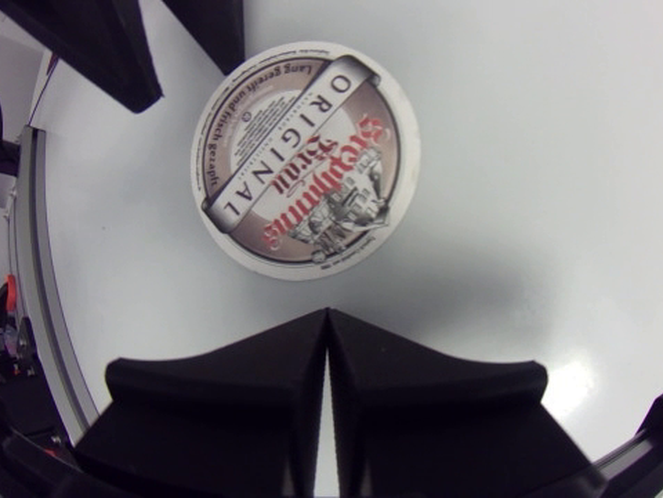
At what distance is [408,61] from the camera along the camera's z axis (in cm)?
11.6

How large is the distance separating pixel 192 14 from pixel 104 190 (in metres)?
0.146

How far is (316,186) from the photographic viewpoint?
0.399ft

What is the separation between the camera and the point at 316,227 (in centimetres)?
12.2

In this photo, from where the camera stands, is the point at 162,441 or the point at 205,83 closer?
the point at 162,441

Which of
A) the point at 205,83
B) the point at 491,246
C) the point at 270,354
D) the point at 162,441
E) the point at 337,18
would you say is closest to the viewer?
the point at 162,441

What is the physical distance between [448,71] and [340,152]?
0.059 m

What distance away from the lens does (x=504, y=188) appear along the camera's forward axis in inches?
4.02

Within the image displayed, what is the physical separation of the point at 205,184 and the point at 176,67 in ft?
0.354

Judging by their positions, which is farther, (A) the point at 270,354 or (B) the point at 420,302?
(B) the point at 420,302

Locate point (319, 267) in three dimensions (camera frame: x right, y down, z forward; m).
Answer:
(-0.005, 0.007, 0.123)

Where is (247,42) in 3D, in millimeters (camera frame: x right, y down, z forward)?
(-48, -117, 147)

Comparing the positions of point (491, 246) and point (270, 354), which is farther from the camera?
point (491, 246)

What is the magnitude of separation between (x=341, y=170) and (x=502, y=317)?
0.082 m

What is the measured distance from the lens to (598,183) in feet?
0.288

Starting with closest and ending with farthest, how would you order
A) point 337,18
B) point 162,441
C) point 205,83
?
1. point 162,441
2. point 337,18
3. point 205,83

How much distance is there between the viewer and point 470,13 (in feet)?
0.347

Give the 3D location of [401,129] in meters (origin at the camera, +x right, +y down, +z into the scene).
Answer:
(0.027, -0.046, 0.115)

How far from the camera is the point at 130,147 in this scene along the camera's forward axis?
0.177 meters

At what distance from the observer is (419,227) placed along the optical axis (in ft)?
0.369

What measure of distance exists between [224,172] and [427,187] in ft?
0.284

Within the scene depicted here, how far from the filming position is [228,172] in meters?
0.131

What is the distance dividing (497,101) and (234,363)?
12.7cm
